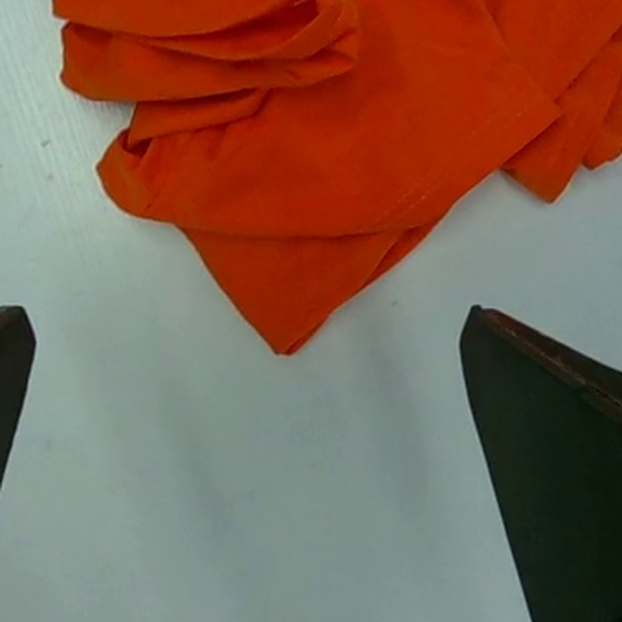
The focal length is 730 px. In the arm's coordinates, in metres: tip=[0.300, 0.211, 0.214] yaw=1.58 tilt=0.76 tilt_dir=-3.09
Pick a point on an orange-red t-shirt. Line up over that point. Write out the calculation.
Orange-red t-shirt: at (395, 96)
Where the gripper would land: (265, 235)
Offset right in the image ~ 0.056 m
Offset up in the image ~ 0.058 m
Image right, in the arm's axes = (cos(yaw), sin(yaw)) = (cos(1.58), sin(1.58)) = (-0.009, 1.000)
Image up, in the arm's axes = (-sin(yaw), cos(yaw)) = (-1.000, -0.009)
Move = offset right * image right + offset up * image up = 0.056 * (-0.009, 1.000) + 0.058 * (-1.000, -0.009) = (-0.059, 0.055) m
Goal = tip + move = (0.300, 0.211) + (-0.059, 0.055) = (0.241, 0.266) m
Distance to move = sqrt((-0.059)**2 + 0.055**2) = 0.081 m
Lined up already (within 0.02 m)? 0.081 >= 0.02, so no
